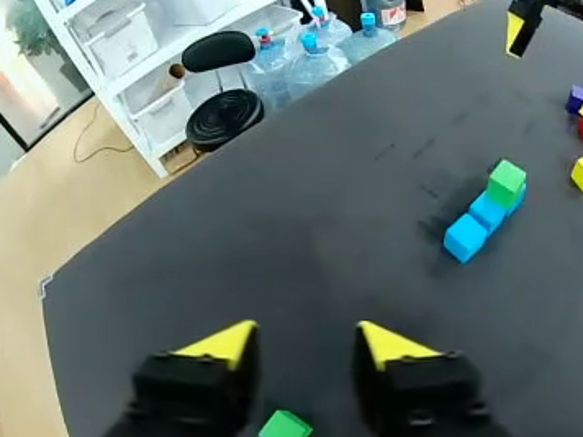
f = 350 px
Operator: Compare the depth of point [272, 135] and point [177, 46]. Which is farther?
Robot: Point [177, 46]
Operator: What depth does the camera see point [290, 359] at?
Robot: About 30.8 centimeters
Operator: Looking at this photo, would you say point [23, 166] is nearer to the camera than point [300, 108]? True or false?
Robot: False
